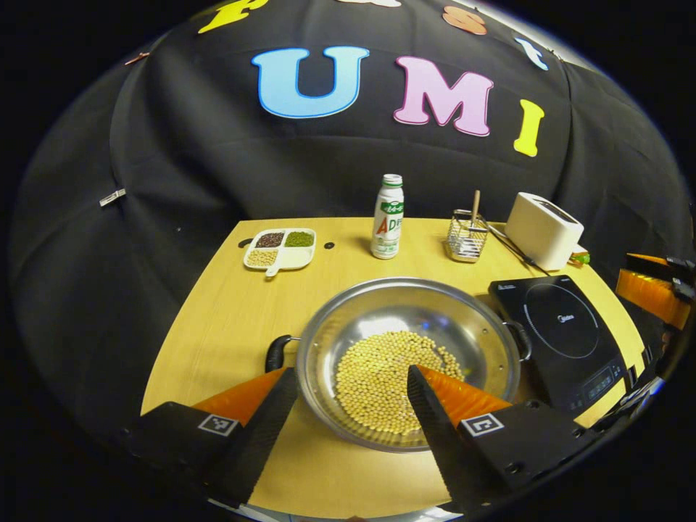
Query: What's the 3D distance the point at (312, 159) to the point at (525, 291), in cm?
Result: A straight line from the point at (312, 159) to the point at (525, 291) would be 65.9cm long.
Query: How far is the point at (165, 307) from me, looking through this camera, in cm?
Result: The camera is separated from the point at (165, 307) by 61.9cm.
Query: What's the depth to the point at (414, 154), in cm?
Result: The distance from the camera to the point at (414, 154) is 64.7cm.
Query: Straight-line distance, the point at (165, 307) to the point at (414, 154), in cm?
Result: A straight line from the point at (165, 307) to the point at (414, 154) would be 102.9cm long.
Query: Depth-wise, which is further back, the point at (296, 278) or the point at (312, 159)?
Result: As for the point at (296, 278) and the point at (312, 159), the farther away is the point at (312, 159).
Query: What distance separates the point at (184, 203) from the camera, in cm?
Result: The point at (184, 203) has a depth from the camera of 60.6cm.
Query: How far do you reckon the point at (188, 200) is from the point at (296, 278), in cm?
Result: Measured in 3D, the distance from the point at (188, 200) to the point at (296, 278) is 51.4cm.
